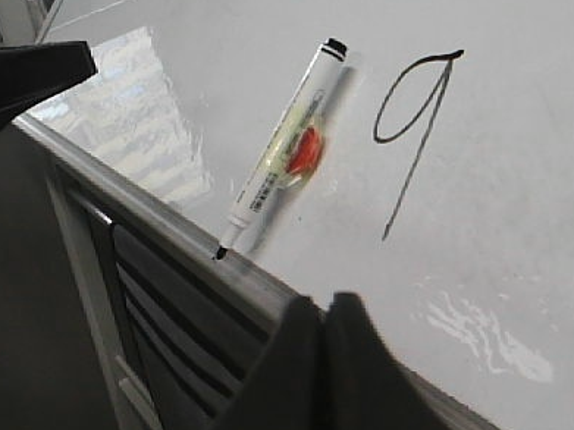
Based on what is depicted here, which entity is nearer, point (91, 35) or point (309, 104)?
point (309, 104)

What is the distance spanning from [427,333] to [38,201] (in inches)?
38.24

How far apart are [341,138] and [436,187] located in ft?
0.26

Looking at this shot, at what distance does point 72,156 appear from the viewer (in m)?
0.67

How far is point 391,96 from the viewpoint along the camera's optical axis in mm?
375

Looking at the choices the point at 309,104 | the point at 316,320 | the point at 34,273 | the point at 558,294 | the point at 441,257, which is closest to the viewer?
the point at 316,320

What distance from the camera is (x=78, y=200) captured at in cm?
68.4

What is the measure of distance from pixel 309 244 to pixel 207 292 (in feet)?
0.32

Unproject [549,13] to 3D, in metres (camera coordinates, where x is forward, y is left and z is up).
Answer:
(0.314, -0.118, 0.090)

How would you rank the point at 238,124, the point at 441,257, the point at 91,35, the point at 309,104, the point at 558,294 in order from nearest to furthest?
the point at 558,294
the point at 441,257
the point at 309,104
the point at 238,124
the point at 91,35

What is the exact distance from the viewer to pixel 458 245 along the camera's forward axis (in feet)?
1.03

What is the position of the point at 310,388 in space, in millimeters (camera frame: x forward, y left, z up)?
(85, -3, -20)

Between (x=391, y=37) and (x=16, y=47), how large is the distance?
0.21m

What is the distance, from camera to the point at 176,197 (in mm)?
510

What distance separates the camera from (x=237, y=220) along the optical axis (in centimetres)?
42.0

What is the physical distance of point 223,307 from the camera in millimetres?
442

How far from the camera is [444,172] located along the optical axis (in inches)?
13.11

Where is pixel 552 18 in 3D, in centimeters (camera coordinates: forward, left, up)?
(31.2, -11.9, 8.8)

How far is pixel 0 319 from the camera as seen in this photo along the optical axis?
121.2 cm

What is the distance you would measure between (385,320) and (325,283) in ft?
0.15

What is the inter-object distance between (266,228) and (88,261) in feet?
1.61

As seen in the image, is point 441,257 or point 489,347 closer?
point 489,347

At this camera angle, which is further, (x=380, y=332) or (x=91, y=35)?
(x=91, y=35)
